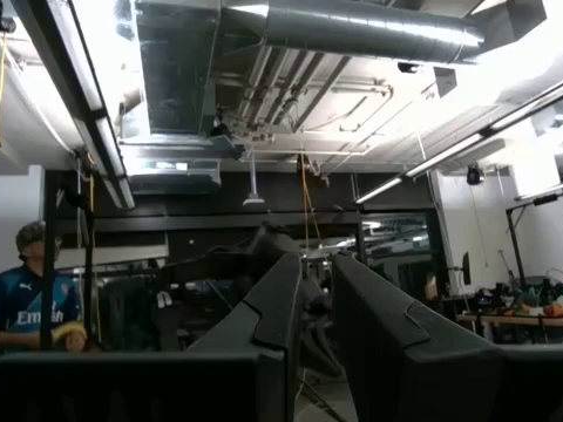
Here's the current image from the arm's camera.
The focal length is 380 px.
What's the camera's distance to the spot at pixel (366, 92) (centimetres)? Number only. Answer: 351.1
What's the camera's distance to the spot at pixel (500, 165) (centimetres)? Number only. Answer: 501.6
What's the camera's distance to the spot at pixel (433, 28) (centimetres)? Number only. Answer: 222.9
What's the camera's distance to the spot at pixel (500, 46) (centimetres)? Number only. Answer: 235.7
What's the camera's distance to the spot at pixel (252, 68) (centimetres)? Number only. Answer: 297.8
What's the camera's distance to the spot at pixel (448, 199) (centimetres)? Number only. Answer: 509.8
